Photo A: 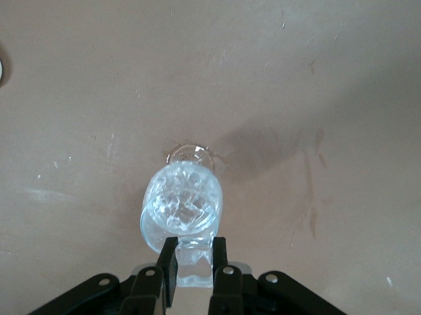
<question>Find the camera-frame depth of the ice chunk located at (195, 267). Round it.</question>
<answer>16 centimetres</answer>
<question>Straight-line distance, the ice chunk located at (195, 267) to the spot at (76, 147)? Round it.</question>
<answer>31 centimetres</answer>
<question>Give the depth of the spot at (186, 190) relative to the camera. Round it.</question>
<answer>26 centimetres</answer>
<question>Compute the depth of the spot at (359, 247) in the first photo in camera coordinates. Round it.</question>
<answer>44 centimetres</answer>
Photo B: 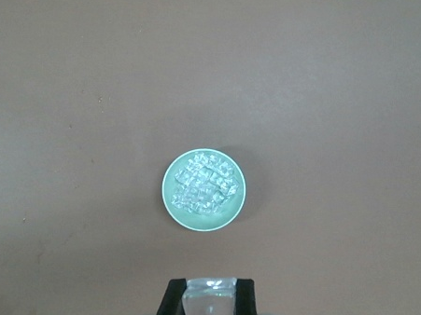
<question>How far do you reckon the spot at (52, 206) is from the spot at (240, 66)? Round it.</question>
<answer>41 centimetres</answer>
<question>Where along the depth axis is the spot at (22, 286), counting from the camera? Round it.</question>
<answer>65 centimetres</answer>
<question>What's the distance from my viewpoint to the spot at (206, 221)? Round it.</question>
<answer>60 centimetres</answer>
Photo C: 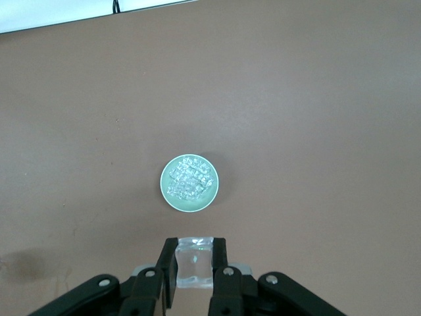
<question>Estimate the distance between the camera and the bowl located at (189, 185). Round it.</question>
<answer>61 centimetres</answer>
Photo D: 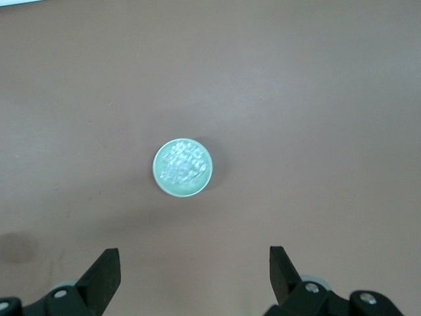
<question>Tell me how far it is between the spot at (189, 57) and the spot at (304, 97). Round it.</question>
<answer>30 centimetres</answer>
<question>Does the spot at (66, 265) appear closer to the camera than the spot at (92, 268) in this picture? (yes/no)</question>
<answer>no</answer>
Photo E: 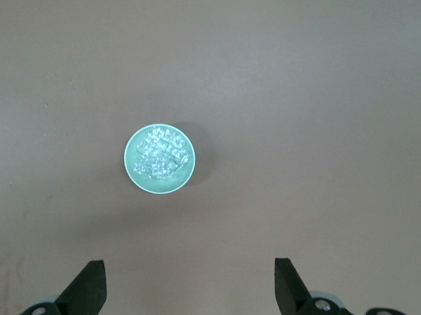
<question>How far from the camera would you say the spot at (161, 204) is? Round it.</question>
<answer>61 centimetres</answer>
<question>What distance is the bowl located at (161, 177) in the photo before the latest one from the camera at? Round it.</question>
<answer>60 centimetres</answer>
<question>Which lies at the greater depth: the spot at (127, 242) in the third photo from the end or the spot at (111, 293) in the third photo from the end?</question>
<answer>the spot at (127, 242) in the third photo from the end</answer>
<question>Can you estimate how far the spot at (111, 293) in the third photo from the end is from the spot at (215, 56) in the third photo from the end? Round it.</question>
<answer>60 centimetres</answer>
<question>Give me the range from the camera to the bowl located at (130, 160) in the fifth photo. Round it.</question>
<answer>55 centimetres</answer>
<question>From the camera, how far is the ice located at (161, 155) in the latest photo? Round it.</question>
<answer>57 centimetres</answer>
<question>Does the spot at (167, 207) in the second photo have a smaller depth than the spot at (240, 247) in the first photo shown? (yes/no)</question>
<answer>no</answer>
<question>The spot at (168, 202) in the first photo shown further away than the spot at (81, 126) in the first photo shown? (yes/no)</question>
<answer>no</answer>
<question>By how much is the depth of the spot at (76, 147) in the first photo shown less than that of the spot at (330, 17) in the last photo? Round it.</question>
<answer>18 centimetres</answer>
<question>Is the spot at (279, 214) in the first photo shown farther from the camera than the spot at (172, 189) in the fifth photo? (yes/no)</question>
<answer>no</answer>
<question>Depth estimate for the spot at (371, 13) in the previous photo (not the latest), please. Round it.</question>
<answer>61 centimetres</answer>
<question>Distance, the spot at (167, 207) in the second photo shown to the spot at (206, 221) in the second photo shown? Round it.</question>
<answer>7 centimetres</answer>
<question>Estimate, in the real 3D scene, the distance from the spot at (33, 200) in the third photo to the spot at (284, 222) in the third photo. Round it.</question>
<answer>63 centimetres</answer>
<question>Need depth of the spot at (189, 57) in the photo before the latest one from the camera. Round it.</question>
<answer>61 centimetres</answer>
